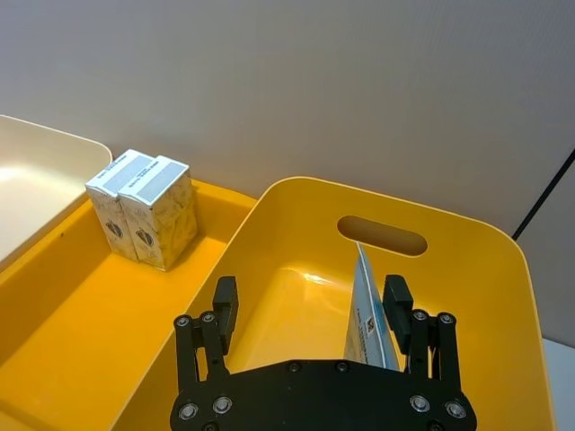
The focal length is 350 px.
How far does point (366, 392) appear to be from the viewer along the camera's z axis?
4.38 inches

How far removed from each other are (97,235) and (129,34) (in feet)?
0.629

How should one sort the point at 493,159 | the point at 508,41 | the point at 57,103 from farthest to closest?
the point at 57,103 > the point at 493,159 > the point at 508,41

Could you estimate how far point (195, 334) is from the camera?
14.5 cm

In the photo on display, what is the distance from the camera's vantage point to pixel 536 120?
21.6 centimetres

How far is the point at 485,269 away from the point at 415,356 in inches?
7.43

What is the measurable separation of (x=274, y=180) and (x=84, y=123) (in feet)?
0.745

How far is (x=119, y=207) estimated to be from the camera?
12.29 inches

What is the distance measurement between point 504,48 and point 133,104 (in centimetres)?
30.6

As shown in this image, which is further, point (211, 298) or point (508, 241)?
point (508, 241)

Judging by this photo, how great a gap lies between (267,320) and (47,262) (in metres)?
0.202

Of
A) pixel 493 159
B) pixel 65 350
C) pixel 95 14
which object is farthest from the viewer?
pixel 65 350

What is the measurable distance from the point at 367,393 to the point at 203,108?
0.879 feet

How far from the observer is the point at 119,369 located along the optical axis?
0.301 meters

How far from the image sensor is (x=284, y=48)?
0.809 ft

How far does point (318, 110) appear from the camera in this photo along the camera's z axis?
10.58 inches

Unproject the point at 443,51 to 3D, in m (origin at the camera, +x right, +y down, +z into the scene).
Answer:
(0.093, -0.099, 0.210)

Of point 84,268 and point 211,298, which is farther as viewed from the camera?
point 84,268

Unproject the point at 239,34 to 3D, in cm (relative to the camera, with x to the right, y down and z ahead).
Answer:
(-3.6, -13.0, 25.2)

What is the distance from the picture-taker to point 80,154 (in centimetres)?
41.4

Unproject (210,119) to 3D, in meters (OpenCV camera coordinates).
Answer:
(-0.070, -0.086, 0.315)

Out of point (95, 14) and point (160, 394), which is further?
point (95, 14)

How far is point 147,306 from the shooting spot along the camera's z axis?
341 millimetres
